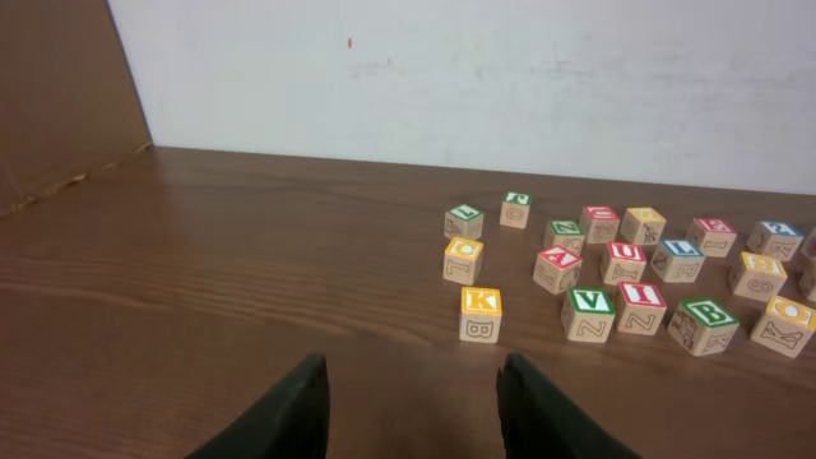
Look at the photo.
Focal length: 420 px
What's the grasp width for the yellow-lettered cube at <480, 316>?
Answer:
~30 mm
What's the depth to the yellow-lettered cube at <480, 316>?
Answer:
~310 mm
